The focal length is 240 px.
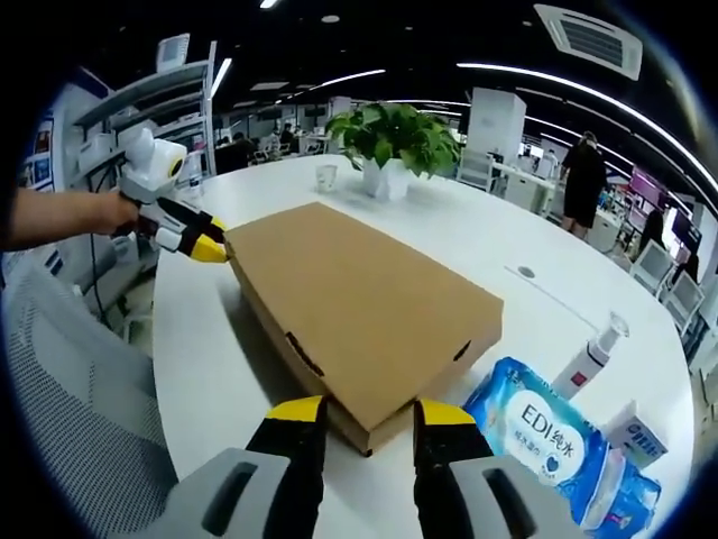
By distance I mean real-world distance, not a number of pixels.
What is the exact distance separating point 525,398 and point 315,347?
0.187 metres

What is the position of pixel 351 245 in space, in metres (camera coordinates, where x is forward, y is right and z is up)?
(0.224, -0.017, 0.041)

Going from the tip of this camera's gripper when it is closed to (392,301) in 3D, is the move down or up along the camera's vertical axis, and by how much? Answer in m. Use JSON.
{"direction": "up", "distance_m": 0.046}

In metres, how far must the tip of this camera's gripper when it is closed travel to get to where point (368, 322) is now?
0.040

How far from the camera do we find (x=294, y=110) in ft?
16.013

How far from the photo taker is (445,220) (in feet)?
1.870

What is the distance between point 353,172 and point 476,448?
3.662 feet

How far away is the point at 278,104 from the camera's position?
4.626 metres

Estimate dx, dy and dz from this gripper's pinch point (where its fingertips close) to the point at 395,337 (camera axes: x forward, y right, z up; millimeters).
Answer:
(10, 4, 26)

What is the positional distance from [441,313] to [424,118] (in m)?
0.603

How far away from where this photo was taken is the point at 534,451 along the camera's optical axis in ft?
0.408

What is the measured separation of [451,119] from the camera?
4567 mm

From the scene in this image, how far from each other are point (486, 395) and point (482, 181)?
3.252 meters

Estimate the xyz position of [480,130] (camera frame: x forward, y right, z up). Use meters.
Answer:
(3.954, 2.448, 3.483)

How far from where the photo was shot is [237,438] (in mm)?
155

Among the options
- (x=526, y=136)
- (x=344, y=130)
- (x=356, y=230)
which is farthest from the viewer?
(x=526, y=136)

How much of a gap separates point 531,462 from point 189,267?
0.559 meters

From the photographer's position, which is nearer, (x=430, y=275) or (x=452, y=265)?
(x=430, y=275)

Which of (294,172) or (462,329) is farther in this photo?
(294,172)

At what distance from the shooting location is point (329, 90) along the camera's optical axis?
471.1cm

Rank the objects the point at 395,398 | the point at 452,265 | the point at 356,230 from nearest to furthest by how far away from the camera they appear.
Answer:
the point at 395,398 → the point at 356,230 → the point at 452,265

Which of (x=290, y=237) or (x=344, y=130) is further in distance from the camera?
(x=344, y=130)

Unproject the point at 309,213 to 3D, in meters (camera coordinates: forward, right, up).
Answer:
(0.285, -0.077, 0.095)

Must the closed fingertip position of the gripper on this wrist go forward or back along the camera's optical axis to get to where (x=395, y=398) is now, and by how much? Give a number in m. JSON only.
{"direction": "back", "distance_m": 0.020}

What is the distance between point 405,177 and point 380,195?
9.3cm

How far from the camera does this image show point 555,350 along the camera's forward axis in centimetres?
24.7

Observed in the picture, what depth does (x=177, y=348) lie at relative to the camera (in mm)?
218
